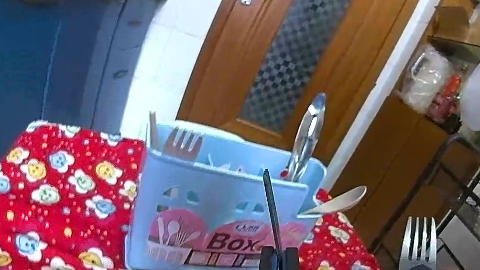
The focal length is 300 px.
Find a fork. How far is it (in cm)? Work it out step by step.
Position in the image: (186, 149)
Endpoints: (166, 139), (200, 149)
Span in pixels = sqrt((200 - 166)^2 + (149 - 139)^2) = 35 px
Real span ≈ 2.6 cm
Distance = focal length * real span / span in pixels = 300 * 2.6 / 35 = 22.3 cm
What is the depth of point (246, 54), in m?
1.317
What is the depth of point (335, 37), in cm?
132.0
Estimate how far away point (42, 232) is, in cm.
23.0
